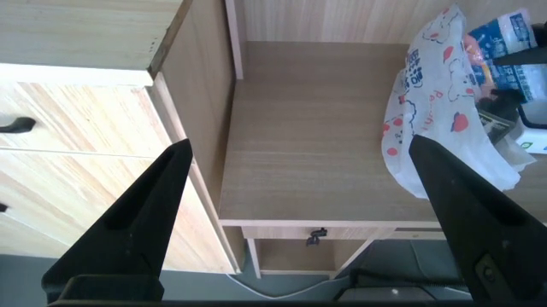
Looking through the camera, the tabletop near <299, 94> is about 61.3 centimeters away.
The 3D distance between the point at <198, 168> and the tabletop near <299, 94> comes to 28.6 centimeters.
The point at <502, 253> lies at roughly 7.7 centimeters from the camera.
In camera coordinates, the point at <41, 26> has a depth of 30.3 centimeters.
In this image, the depth of the point at <224, 140> is roughly 58.8 centimeters.
Looking through the camera, the point at <84, 144> is about 37.5 centimeters away.
The point at <209, 159> appears at a camera distance of 49.3 centimeters.
The Euclidean distance from the point at <502, 253> to the point at <209, 159> measures 44.9 centimeters.
